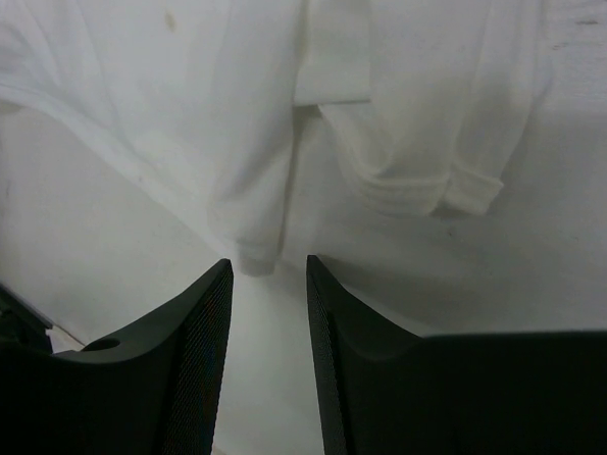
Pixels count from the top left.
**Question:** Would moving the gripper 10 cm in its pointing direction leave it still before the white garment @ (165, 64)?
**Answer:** no

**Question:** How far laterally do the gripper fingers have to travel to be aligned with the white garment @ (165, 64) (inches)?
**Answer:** left 1.6

